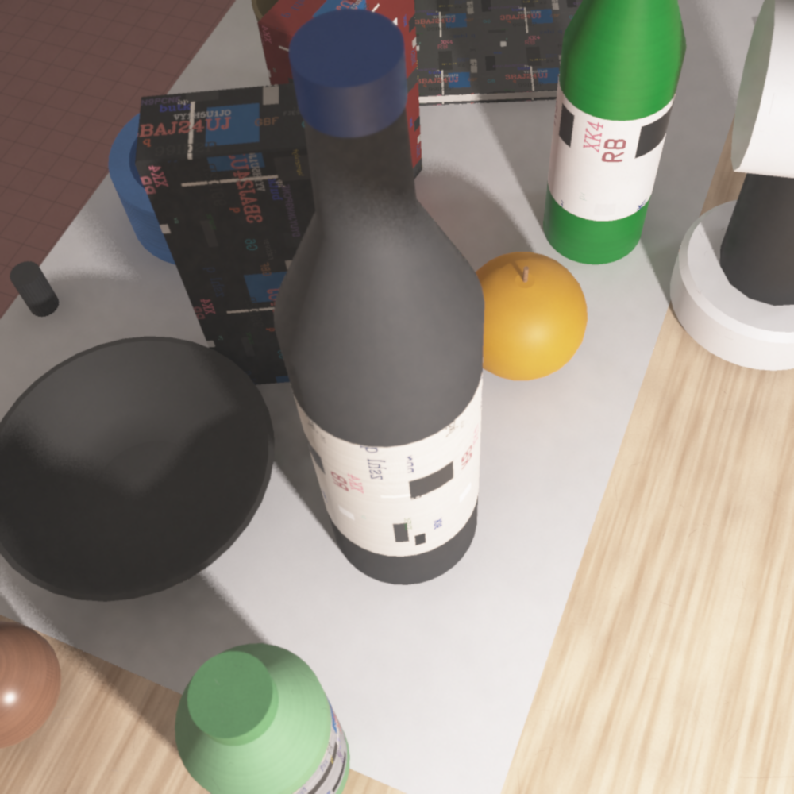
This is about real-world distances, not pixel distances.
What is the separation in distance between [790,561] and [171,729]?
313 mm

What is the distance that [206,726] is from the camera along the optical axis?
337 millimetres

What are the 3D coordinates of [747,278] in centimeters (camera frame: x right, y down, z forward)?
(18.5, -6.3, 51.8)

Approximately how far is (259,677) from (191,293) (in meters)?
0.209

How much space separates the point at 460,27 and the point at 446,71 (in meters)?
0.045

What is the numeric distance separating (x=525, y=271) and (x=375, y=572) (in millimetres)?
169

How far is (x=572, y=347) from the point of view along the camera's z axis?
514mm

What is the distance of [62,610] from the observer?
0.497 metres

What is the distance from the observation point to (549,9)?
69.2 centimetres

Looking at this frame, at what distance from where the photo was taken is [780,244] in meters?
0.485

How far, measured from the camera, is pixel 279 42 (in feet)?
1.567

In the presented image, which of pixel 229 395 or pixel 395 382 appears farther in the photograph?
pixel 229 395

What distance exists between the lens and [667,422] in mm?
532

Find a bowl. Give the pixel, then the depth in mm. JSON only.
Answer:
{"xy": [131, 468], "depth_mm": 531}

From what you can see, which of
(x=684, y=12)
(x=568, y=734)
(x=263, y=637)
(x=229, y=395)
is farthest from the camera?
(x=684, y=12)

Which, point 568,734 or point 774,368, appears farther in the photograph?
point 774,368

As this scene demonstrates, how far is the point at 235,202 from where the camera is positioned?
1.400 ft

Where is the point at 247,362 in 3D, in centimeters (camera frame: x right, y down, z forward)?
(-8.2, -1.9, 53.7)
